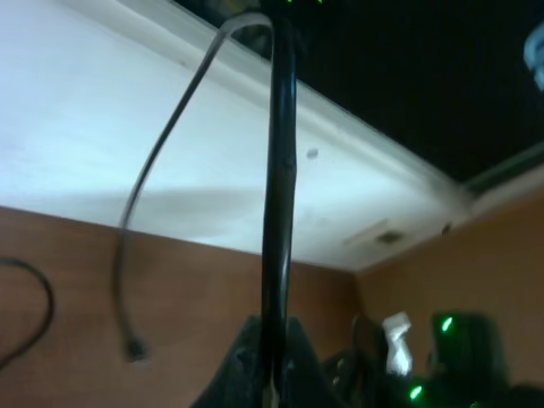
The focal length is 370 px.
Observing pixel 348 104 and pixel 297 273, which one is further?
pixel 297 273

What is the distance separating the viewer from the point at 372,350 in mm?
450

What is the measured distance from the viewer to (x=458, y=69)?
20.51 inches

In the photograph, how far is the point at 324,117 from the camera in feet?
1.699

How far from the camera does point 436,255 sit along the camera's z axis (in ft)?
2.949

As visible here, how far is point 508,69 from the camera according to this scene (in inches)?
20.87

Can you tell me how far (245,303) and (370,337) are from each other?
1.141 feet

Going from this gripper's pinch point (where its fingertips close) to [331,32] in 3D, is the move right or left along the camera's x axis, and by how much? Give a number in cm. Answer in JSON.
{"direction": "right", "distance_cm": 7.4}

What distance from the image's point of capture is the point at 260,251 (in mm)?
859

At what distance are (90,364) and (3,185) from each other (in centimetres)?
27.4

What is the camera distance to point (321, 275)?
98.8cm

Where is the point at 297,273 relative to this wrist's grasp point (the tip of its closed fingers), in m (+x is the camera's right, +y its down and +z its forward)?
(0.063, 0.141, 0.830)

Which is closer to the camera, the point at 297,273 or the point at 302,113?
the point at 302,113

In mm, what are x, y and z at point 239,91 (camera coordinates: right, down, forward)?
(-38, -133, 437)

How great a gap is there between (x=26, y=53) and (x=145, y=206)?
0.303m

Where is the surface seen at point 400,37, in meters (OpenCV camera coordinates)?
(0.168, -0.216, 0.473)

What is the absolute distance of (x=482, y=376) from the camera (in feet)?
1.206

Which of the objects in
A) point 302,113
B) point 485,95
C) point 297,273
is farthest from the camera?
point 297,273

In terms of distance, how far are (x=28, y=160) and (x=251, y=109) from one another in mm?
290

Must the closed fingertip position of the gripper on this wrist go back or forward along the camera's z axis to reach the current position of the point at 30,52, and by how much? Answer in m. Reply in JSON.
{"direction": "forward", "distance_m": 0.254}

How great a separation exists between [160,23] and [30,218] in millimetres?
384

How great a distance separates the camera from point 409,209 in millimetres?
774

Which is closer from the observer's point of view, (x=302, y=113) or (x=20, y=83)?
(x=20, y=83)

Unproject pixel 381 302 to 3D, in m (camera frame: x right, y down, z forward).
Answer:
(0.302, 0.270, 1.006)

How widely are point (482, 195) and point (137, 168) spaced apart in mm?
727

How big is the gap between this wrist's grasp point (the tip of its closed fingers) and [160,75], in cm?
36.9

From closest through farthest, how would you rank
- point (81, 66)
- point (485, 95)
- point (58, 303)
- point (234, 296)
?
point (81, 66)
point (58, 303)
point (485, 95)
point (234, 296)
